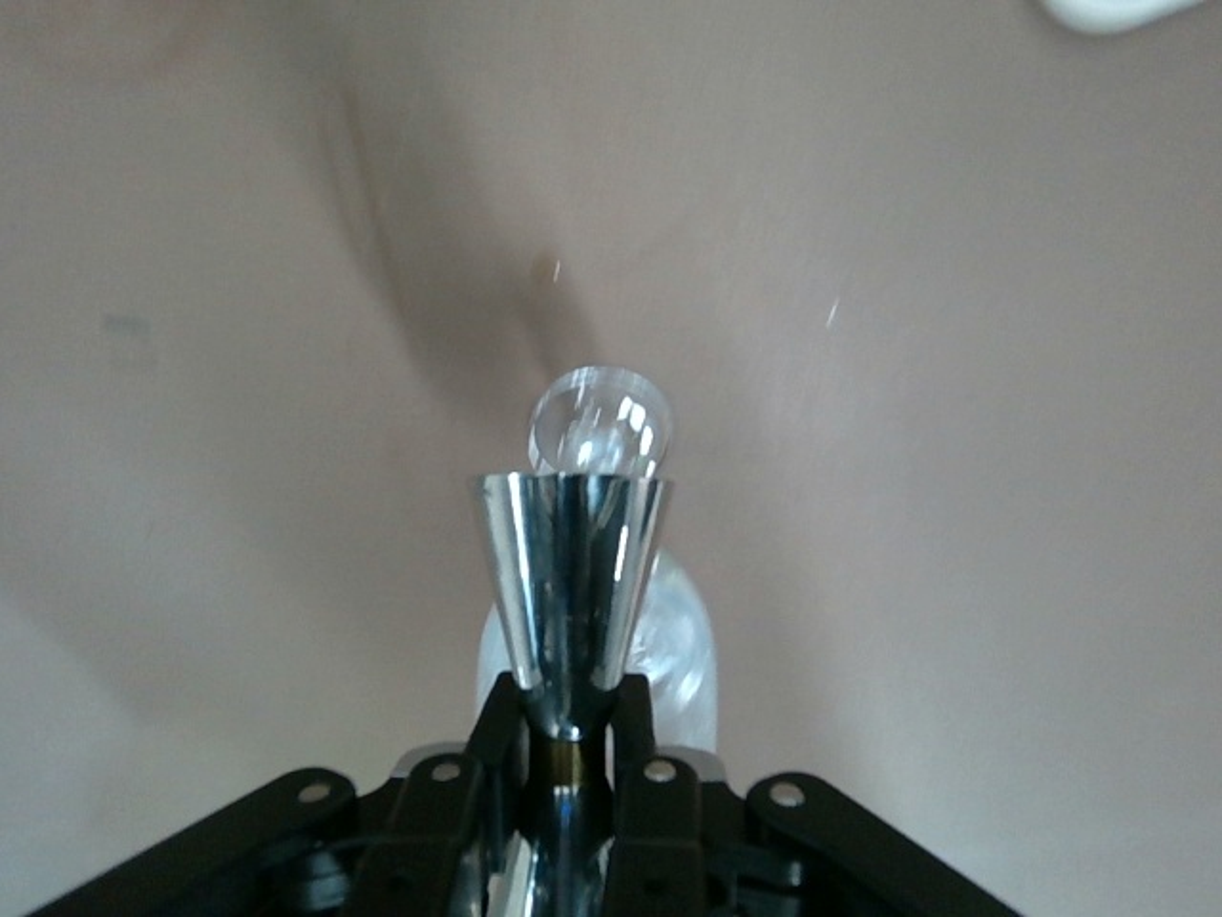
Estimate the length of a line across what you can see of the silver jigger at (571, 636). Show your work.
Real size ≈ 5.0 cm
Edge pixels: (571, 474), (571, 740)
Size in the image = 740 − 474 = 266 px
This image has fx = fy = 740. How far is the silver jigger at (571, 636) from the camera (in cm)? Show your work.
Distance from the camera = focal length × real size / size in the image = 740 × 5.0 / 266 = 13.9 cm
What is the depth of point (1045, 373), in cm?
34.3
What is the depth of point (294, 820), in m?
0.104
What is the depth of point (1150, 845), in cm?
57.2
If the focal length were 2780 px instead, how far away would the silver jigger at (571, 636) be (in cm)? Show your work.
Distance from the camera = focal length × real size / size in the image = 2780 × 5.0 / 266 = 52.3 cm
